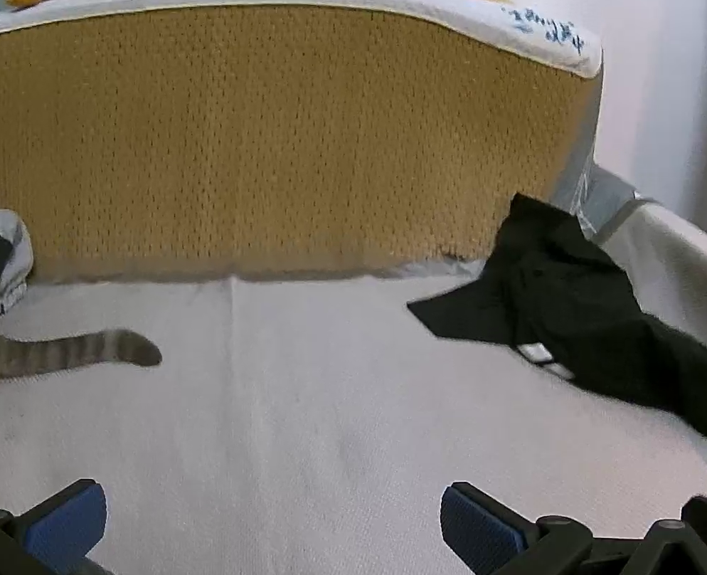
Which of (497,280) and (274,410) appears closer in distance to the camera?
(274,410)

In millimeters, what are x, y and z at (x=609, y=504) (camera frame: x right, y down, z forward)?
(248, 191, 431)

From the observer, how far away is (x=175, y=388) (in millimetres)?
528

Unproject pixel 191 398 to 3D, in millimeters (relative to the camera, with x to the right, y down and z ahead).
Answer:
(-164, 111, 516)

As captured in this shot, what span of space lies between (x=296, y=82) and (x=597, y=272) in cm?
51.2

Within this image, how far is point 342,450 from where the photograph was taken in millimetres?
477

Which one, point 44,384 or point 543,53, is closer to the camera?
point 44,384

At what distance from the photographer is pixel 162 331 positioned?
615mm

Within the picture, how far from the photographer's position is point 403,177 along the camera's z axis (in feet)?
2.566

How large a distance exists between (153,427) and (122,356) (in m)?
0.117

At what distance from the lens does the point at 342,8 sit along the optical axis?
0.686 m

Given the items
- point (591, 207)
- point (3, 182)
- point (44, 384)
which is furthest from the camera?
point (591, 207)

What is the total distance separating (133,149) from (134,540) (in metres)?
0.539

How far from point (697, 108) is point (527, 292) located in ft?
2.561

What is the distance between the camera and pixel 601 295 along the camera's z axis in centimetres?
69.5

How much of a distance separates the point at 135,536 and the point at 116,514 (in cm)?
3.0

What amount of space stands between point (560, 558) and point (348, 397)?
0.472 m

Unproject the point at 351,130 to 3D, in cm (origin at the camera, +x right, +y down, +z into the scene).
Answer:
(0.2, -22.6, 74.7)

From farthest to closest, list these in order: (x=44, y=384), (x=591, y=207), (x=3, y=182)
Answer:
(x=591, y=207) → (x=3, y=182) → (x=44, y=384)

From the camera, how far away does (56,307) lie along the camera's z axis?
638 mm

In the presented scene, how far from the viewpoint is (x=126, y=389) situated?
51.5cm

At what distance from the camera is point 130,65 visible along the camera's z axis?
0.659 metres
